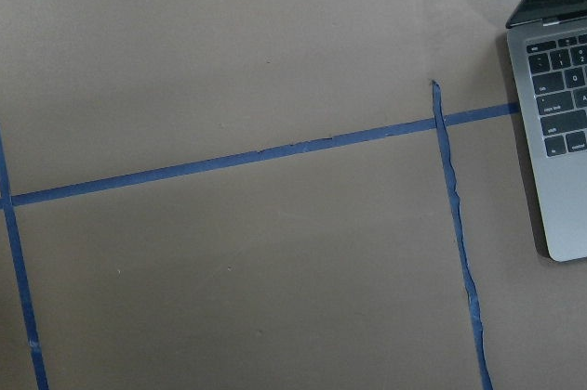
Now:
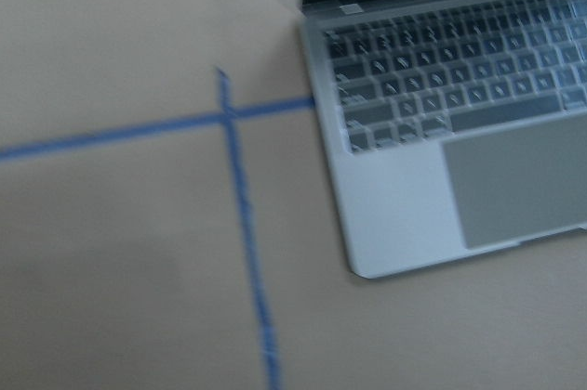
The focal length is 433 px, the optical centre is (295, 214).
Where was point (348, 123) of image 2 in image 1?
[549, 130]
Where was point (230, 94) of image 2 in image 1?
[445, 104]
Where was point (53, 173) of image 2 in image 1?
[304, 171]
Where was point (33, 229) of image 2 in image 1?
[290, 216]
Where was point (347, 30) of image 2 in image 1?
[549, 46]
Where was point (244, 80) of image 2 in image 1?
[456, 91]
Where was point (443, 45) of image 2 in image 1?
out of view
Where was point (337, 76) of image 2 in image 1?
[539, 89]
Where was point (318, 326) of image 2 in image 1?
[516, 298]
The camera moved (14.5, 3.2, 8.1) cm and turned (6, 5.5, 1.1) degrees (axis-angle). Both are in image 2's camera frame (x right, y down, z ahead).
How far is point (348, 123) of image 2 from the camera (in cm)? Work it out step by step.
Same point in image 1: (549, 130)
Lens distortion: small
Corrected for the turn = (549, 130) rotated by (-6, -5.5, -1.1) degrees = (492, 175)
Disparity in x = 492 - 348 = 144 px
Pixels from centre = 492 - 295 = 197 px
Depth = (focal length × move right - pixels from centre × move ahead) / disparity = (433 × 14.5 - 197 × 8.1) / 144 = (6278.5 - 1595.7) / 144 = 4682.8 / 144 = 32.5 cm
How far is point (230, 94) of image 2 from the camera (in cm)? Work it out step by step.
Same point in image 1: (445, 104)
Lens distortion: small
Corrected for the turn = (445, 104) rotated by (-6, -5.5, -1.1) degrees = (396, 151)
Disparity in x = 396 - 230 = 166 px
Pixels from centre = 396 - 295 = 101 px
Depth = (focal length × move right - pixels from centre × move ahead) / disparity = (433 × 14.5 - 101 × 8.1) / 166 = (6278.5 - 818.1) / 166 = 5460.4 / 166 = 32.9 cm
